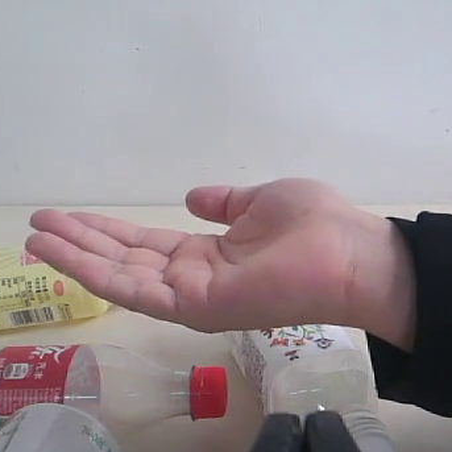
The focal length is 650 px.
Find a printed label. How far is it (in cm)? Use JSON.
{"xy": [28, 374], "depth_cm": 34.9}
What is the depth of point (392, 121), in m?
0.636
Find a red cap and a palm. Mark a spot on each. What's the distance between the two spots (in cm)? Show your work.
Red cap: at (207, 388), depth ≈ 36.1 cm
Palm: at (274, 272), depth ≈ 25.2 cm
Gap across the image ≈ 7.5 cm
Depth gap = 36.1 − 25.2 = 10.9 cm
Straight-line distance = √(gap across the image² + depth gap²) = √(7.5² + 10.9²) = 13.2 cm
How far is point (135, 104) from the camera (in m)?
0.641
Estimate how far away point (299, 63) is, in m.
0.608
